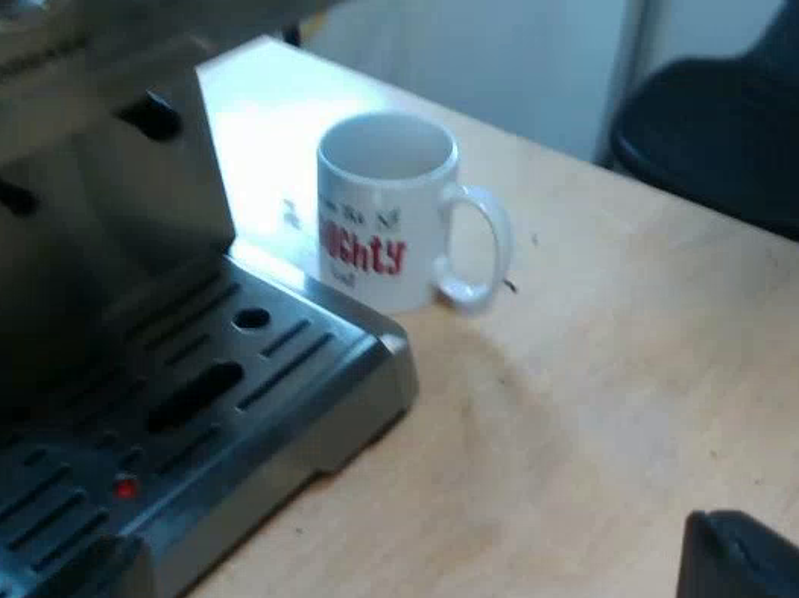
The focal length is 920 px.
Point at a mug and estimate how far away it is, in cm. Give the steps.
Pixel: (385, 213)
Edges: (411, 112), (415, 308)
Apparent size = sqrt((415 - 411)^2 + (308 - 112)^2) = 196 px
Actual size ≈ 11.4 cm
Depth = focal length * actual size / apparent size = 920 * 11.4 / 196 = 53.5 cm
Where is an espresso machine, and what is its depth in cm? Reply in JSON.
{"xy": [58, 228], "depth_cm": 40.6}
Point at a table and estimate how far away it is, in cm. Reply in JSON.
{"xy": [574, 456], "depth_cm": 47.8}
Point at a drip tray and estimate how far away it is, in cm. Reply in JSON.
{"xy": [195, 395], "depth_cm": 42.5}
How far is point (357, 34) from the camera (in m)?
1.552
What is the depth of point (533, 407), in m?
0.502
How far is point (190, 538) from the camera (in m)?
0.378
